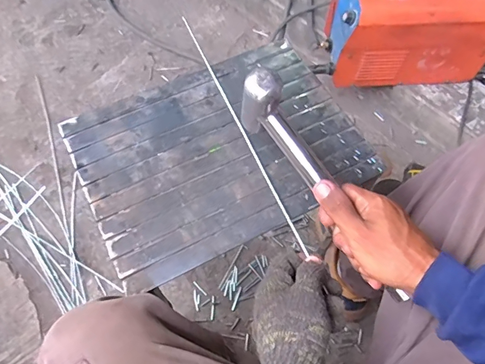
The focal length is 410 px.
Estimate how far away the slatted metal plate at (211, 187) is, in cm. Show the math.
Edge pixels: (96, 223), (352, 121)
Physical span ~ 35.1 cm
Apparent span = sqrt((352 - 96)**2 + (223 - 121)**2) = 276 px
Distance from the camera = focal length * physical span / apparent span = 410 * 35.1 / 276 = 52.1 cm
